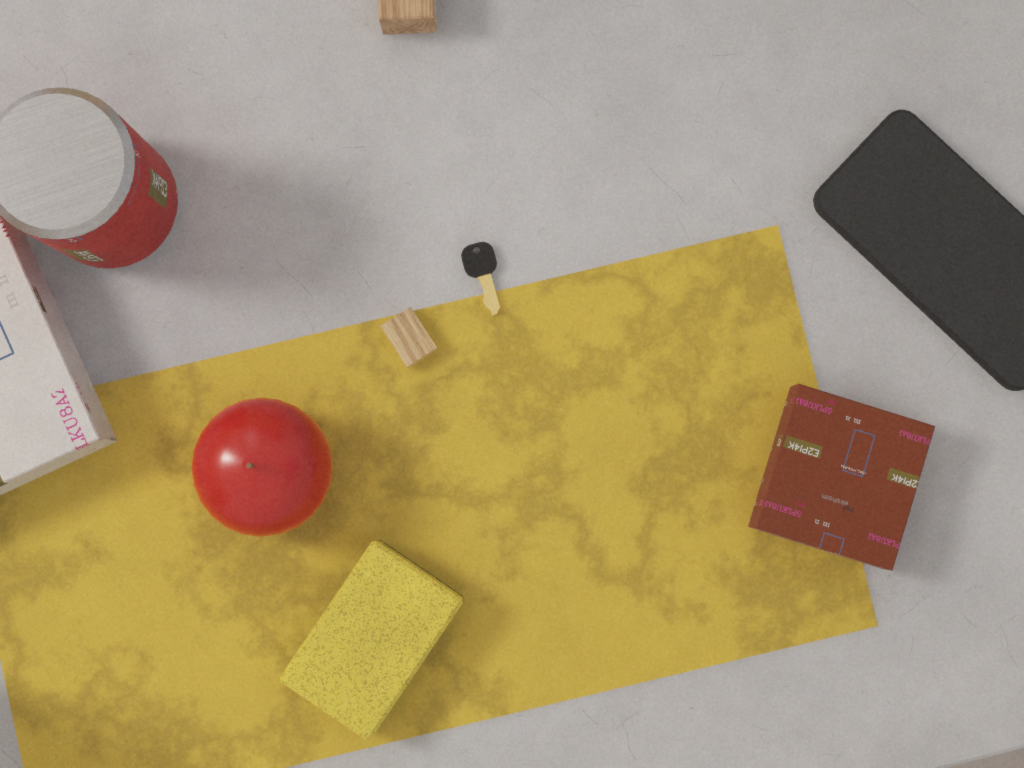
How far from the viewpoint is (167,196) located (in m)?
0.86

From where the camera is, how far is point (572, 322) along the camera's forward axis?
88.4cm

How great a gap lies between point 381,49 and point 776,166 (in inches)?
8.90

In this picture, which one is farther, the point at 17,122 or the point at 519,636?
the point at 519,636

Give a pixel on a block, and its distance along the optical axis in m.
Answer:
(409,337), 0.874 m

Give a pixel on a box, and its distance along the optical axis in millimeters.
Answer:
(841, 476), 851 millimeters

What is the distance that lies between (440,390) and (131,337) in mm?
170

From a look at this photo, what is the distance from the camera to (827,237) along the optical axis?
0.89 metres

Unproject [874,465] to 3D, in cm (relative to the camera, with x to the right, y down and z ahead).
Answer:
(18.9, 4.3, 85.1)

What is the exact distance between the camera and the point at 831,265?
0.89 metres

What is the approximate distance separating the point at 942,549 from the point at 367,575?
308mm

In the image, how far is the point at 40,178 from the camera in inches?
30.69

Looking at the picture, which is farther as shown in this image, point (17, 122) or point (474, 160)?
point (474, 160)

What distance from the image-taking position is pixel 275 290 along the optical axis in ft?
2.91

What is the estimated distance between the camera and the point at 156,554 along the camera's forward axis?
2.873ft

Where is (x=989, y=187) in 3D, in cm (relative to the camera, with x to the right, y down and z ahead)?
(25.8, -10.6, 88.2)

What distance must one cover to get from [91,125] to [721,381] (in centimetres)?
35.3

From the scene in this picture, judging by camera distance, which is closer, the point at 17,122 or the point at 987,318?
the point at 17,122

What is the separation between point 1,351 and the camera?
84.3 centimetres
